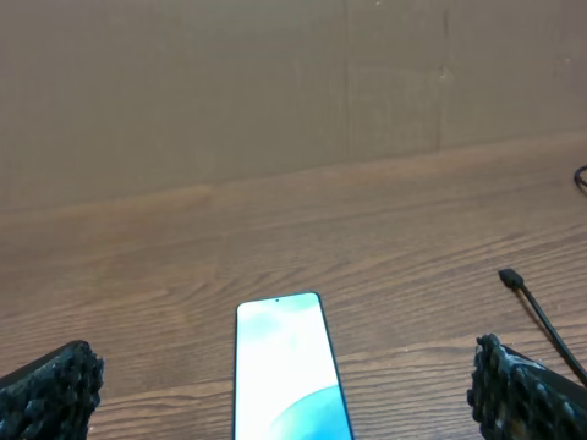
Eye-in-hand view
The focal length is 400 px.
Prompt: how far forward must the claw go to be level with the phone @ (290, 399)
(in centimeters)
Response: The phone @ (290, 399): 11.6 centimeters.

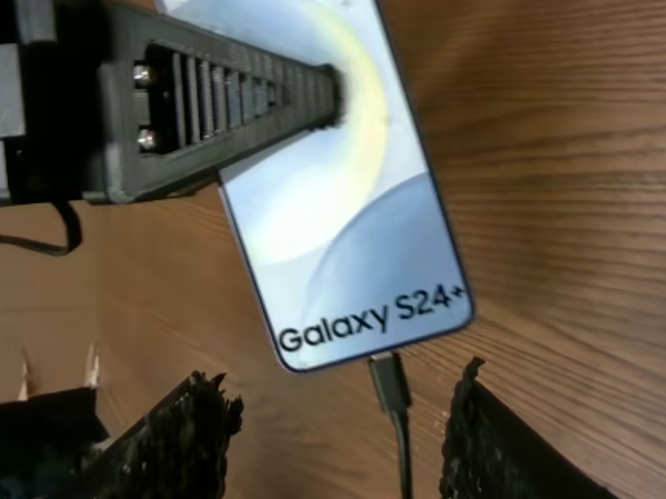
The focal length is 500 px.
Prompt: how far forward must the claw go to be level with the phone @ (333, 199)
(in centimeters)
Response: The phone @ (333, 199): 9.0 centimeters.

